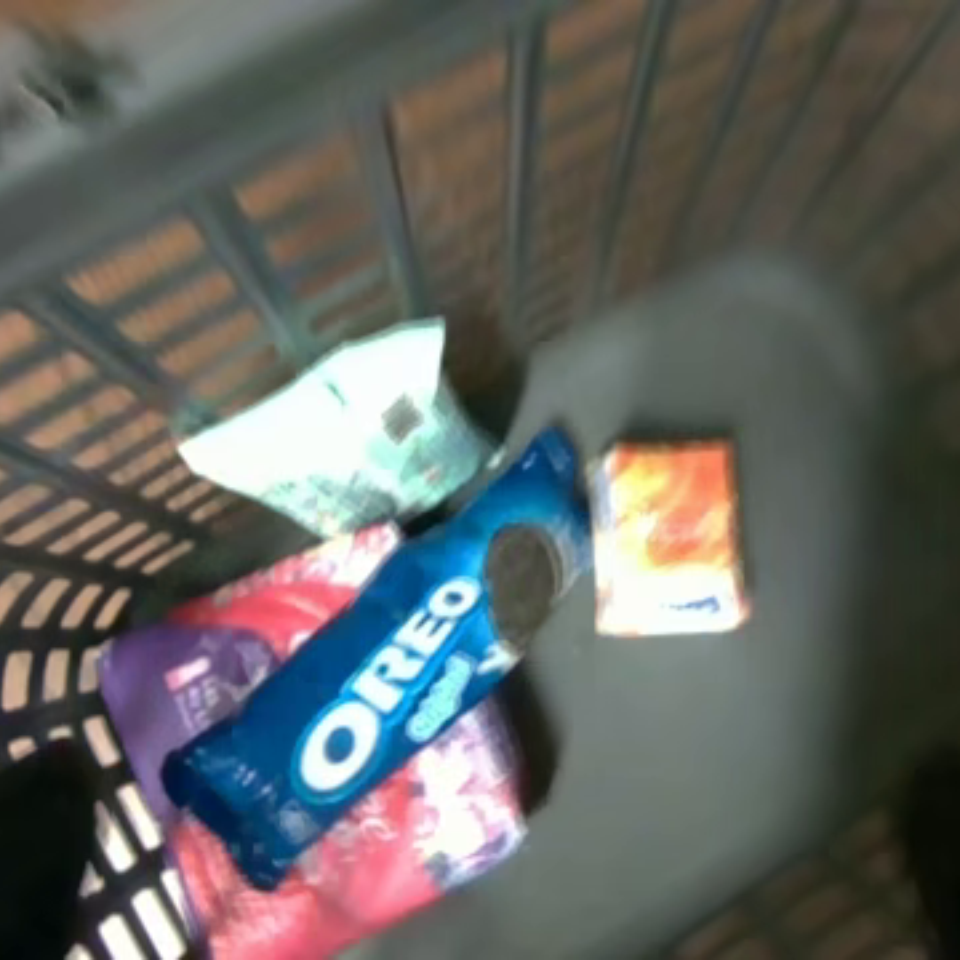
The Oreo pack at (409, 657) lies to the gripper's left.
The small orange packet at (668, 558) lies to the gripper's right.
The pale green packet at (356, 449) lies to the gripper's left.
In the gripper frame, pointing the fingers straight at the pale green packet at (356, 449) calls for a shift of 4 cm left and 4 cm down.
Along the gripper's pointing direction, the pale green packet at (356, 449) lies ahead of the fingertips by 18 cm.
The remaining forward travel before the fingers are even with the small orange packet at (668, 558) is 23 cm.
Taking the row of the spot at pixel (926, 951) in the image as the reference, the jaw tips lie above it.
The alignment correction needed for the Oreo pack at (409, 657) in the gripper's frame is 3 cm left and 11 cm down.
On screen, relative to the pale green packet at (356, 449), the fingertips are lower.
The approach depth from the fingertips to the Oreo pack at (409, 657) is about 17 cm.
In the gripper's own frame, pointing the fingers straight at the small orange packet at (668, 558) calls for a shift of 7 cm right and 11 cm down.
